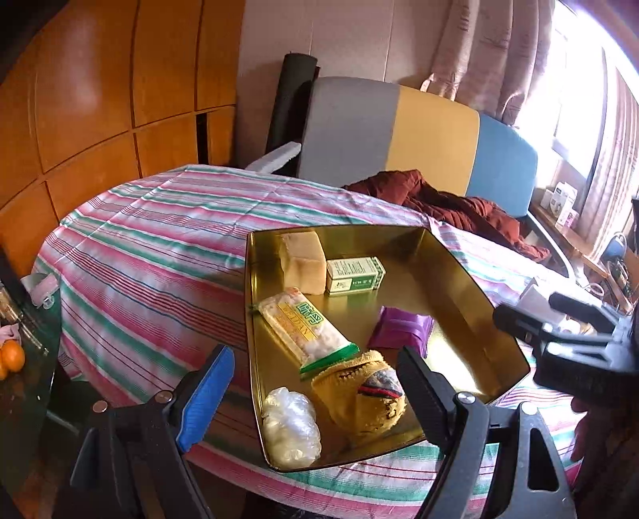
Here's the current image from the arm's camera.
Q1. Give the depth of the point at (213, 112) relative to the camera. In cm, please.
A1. approximately 96.3cm

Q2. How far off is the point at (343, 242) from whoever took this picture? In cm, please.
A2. approximately 36.1cm

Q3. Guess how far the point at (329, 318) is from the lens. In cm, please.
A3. approximately 28.7cm

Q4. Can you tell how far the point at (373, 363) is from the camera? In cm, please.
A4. approximately 19.6cm

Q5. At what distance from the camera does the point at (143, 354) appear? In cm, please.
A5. approximately 22.0cm

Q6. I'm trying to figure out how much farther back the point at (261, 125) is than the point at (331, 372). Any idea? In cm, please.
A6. approximately 101.4cm

